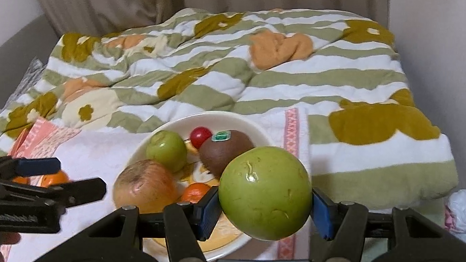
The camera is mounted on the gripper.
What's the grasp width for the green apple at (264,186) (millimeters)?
It measures about 47 mm.
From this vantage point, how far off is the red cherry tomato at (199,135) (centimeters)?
31.0 cm or so.
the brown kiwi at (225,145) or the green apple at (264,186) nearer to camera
The green apple, it seems.
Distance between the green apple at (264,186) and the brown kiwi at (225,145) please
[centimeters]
Roughly 16.1 cm in a straight line.
